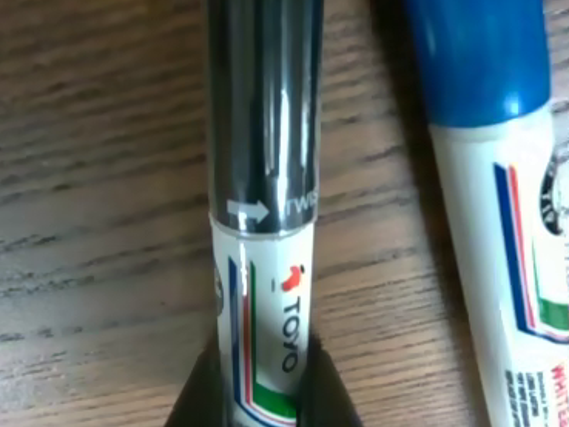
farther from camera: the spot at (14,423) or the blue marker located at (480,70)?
the spot at (14,423)
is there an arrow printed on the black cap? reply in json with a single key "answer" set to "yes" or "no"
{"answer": "yes"}
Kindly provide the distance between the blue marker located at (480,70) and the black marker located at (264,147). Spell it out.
twenty-seven millimetres
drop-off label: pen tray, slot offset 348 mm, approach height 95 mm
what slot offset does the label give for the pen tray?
348 mm
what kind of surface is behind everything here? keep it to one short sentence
it's a brown surface with a wood grain look.
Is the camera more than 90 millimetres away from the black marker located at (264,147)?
no
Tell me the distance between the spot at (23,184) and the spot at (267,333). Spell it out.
forty-six millimetres
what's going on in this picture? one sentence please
two white-bodied markers, one with a black cap and one with a blue cap, are seen close up, with dark gripper fingers around the black-capped one.
